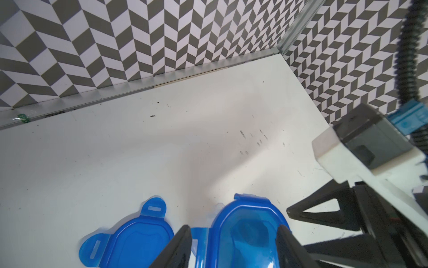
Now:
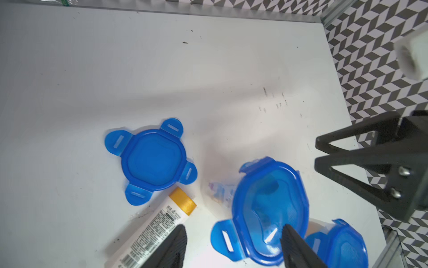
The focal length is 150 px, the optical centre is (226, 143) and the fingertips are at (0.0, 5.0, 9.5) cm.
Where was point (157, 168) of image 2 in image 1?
[143, 262]
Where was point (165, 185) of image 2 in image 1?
out of view
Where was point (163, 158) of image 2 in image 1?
[149, 248]
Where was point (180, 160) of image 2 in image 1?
[168, 241]
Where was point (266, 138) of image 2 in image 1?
[256, 181]
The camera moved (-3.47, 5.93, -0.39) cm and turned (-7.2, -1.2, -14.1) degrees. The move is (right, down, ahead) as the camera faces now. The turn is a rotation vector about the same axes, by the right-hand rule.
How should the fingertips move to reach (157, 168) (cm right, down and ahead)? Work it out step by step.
Match in image 1: (143, 262)
Lens distortion: small, but non-square pixels can throw off triangulation
Depth: about 22.8 cm
Right of the camera: about -10.7 cm
Down from the camera: about 3.5 cm
From the fingertips = (right, down, depth) - fingertips = (-10.7, 3.5, 22.8) - (0.0, 5.0, 9.5) = (-10.7, -1.5, 13.3) cm
Between the fingers? no
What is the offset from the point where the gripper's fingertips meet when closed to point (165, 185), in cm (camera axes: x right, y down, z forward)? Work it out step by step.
Match in image 1: out of view, so can't triangulate
Depth: about 22.8 cm
Right of the camera: about -9.4 cm
Down from the camera: about 6.0 cm
From the fingertips = (right, down, depth) - fingertips = (-9.4, 6.0, 22.8) - (0.0, 5.0, 9.5) = (-9.4, 1.0, 13.3) cm
Between the fingers? no
